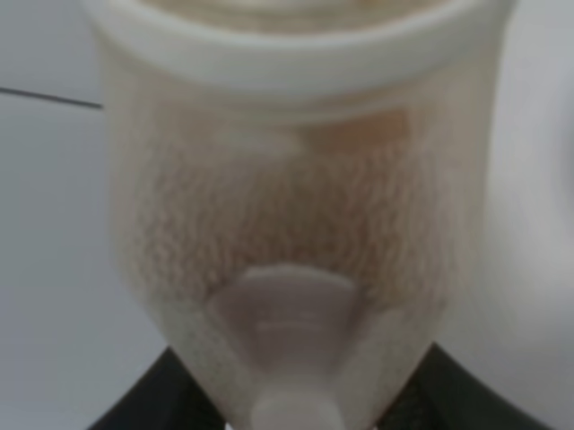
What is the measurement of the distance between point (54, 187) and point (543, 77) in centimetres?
22.2

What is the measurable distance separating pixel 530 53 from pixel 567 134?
3.6cm

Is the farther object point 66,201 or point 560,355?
point 66,201

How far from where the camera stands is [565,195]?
7.50 inches

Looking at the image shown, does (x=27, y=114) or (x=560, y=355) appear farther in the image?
(x=27, y=114)

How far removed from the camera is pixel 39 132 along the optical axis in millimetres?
262

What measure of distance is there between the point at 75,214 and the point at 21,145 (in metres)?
0.041

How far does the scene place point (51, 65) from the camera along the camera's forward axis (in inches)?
9.73

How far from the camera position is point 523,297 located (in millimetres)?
203

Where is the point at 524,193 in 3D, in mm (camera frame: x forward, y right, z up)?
(205, 89, 7)

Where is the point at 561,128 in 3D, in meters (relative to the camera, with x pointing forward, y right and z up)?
(0.193, 0.097, 0.029)

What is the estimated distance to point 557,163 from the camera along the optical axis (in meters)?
0.194

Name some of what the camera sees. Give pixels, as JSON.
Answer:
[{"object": "bottle", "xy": [295, 224]}]

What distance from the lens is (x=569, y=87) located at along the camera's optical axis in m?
0.191

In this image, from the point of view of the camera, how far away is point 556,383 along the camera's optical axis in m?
0.189

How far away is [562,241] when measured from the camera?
0.624 feet

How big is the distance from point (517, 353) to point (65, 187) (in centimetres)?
21.4
